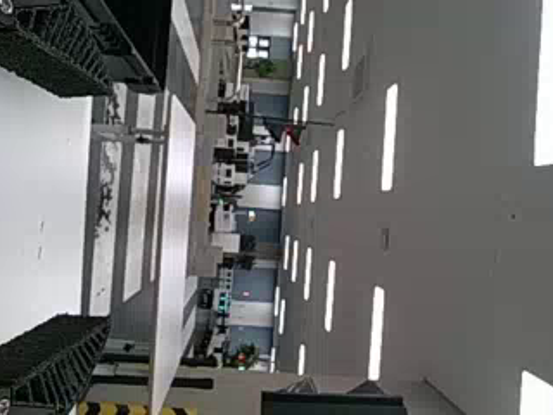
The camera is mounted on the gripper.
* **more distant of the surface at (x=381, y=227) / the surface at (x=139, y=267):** the surface at (x=381, y=227)
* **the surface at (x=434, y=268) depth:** 11.1 ft
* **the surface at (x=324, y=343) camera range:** 23.2 ft
